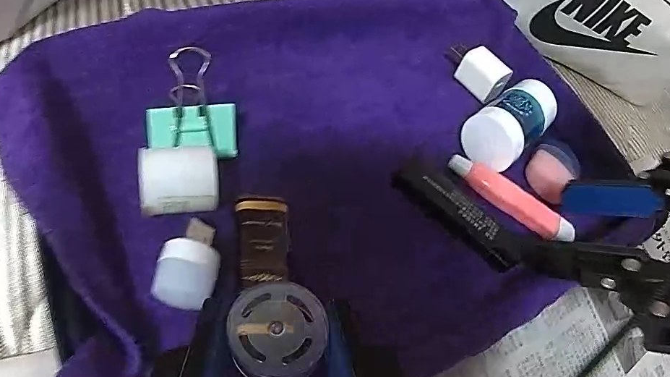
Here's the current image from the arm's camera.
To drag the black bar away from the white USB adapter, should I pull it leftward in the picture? no
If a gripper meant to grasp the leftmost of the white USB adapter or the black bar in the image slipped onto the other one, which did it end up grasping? the black bar
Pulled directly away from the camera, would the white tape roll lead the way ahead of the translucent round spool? yes
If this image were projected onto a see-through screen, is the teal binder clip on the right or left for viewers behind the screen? right
